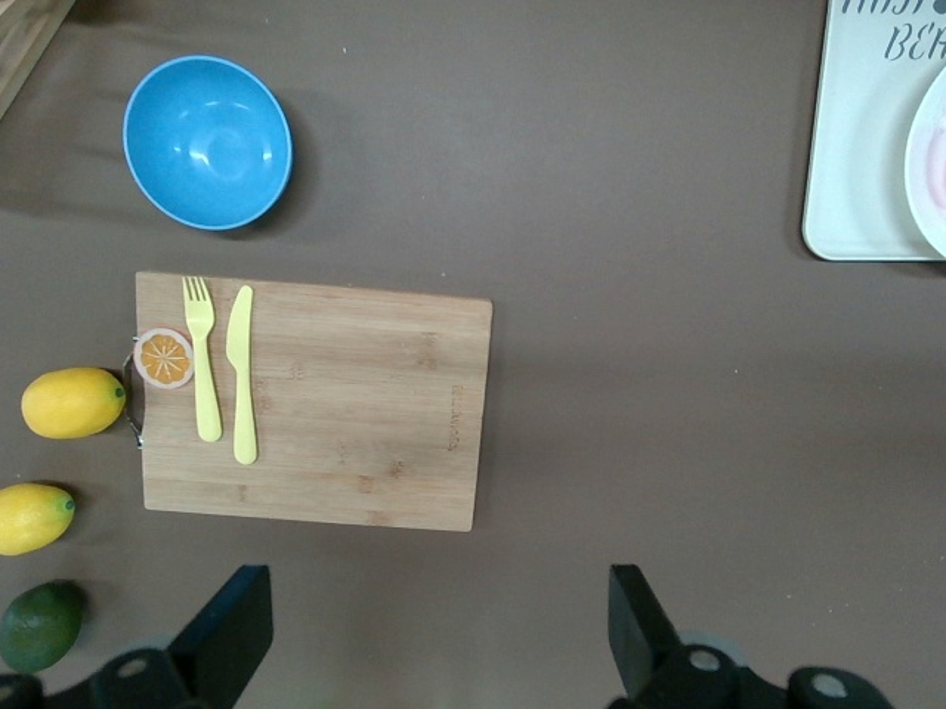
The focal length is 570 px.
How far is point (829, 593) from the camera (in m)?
0.63
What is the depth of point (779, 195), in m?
0.54
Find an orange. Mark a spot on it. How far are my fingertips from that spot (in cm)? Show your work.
Where the fingertips would meet: pixel (441, 577), depth ≈ 16.4 cm
Orange: pixel (163, 350), depth ≈ 53.4 cm
Ahead = object depth - fingertip depth = 53.4 - 16.4 = 37.0 cm
Right of the fingertips ≈ -28.4 cm
Down from the fingertips ≈ -7.2 cm
Total distance = √(ahead² + right² + down²) = √(37.0² + (-28.4)² + (-7.2)²) = 47.2 cm
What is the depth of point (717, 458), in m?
0.59
